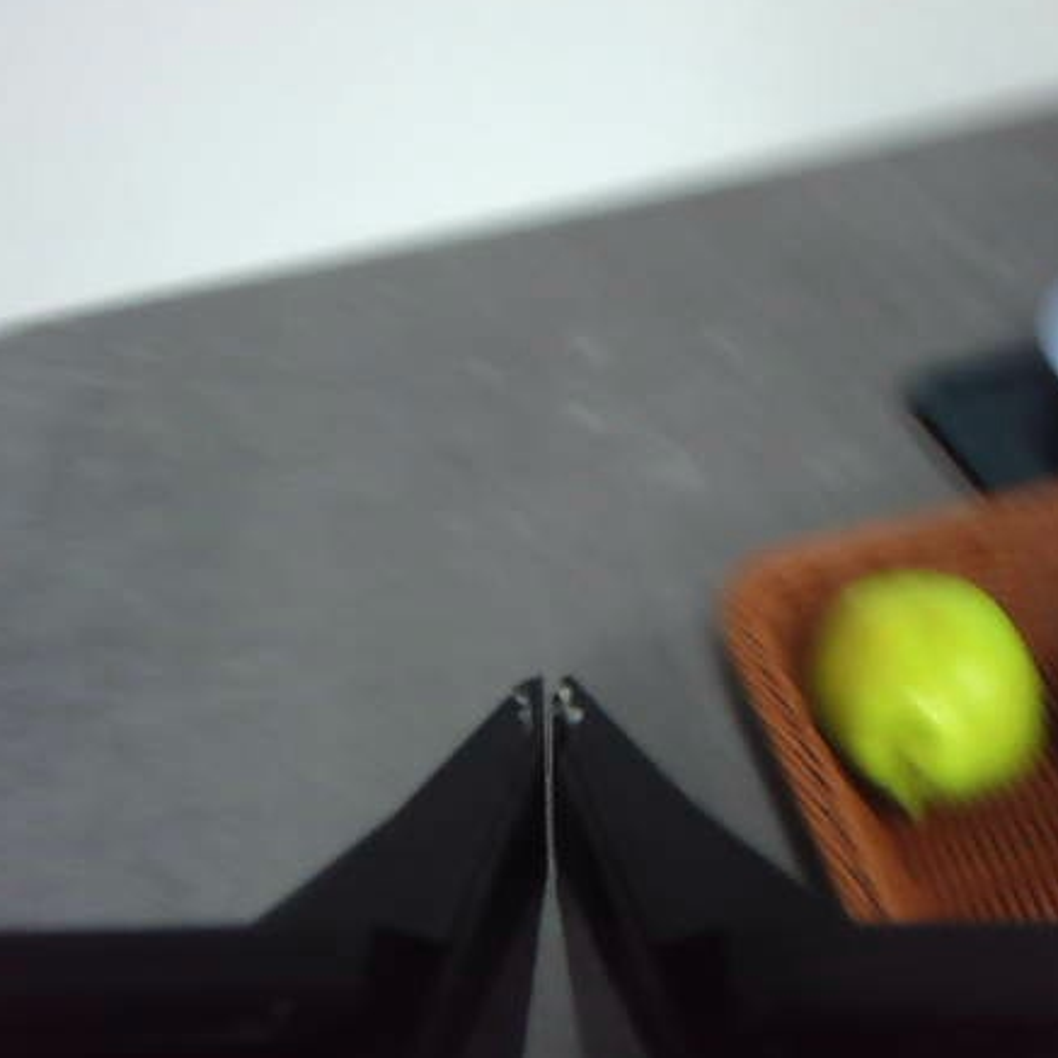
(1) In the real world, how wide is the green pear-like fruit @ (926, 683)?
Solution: 72 millimetres
